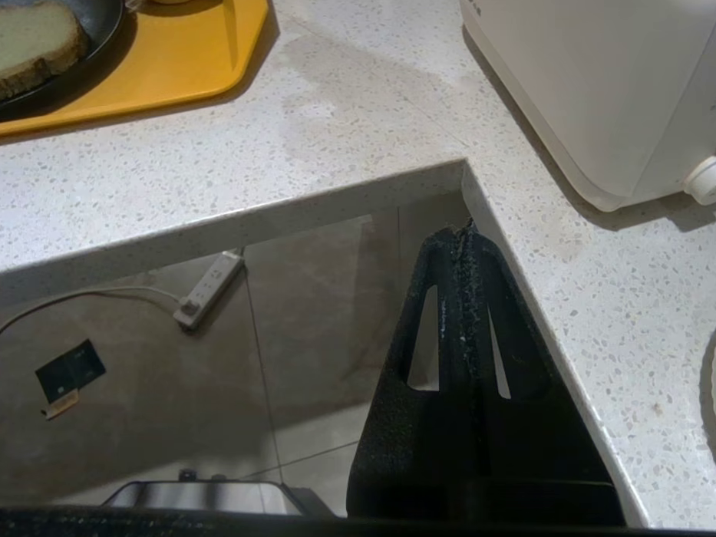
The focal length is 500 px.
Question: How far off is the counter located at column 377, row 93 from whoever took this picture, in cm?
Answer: 38.0 cm from the camera.

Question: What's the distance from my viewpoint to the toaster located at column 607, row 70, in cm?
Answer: About 23.7 cm from the camera.

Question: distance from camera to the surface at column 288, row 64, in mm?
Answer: 403 mm from the camera.

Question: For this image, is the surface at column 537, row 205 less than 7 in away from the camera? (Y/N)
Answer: N

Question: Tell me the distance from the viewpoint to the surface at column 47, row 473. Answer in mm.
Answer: Approximately 1113 mm.

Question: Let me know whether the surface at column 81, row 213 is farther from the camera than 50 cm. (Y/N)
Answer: N

